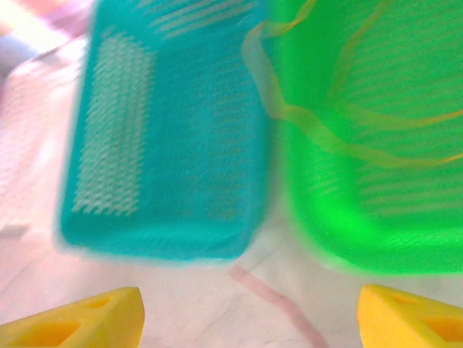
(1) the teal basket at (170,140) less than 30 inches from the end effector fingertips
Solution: Yes
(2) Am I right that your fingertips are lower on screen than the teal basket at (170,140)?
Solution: Yes
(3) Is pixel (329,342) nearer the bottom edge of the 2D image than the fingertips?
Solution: Yes
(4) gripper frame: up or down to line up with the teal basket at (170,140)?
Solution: Down
